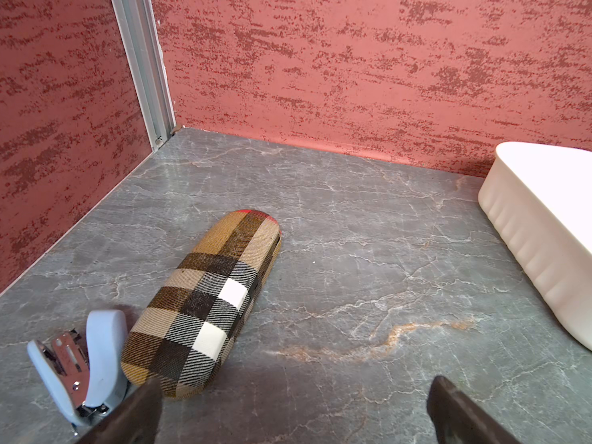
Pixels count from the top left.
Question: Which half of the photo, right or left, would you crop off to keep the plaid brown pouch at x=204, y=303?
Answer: right

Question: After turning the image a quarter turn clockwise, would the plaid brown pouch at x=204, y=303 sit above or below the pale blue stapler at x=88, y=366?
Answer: below

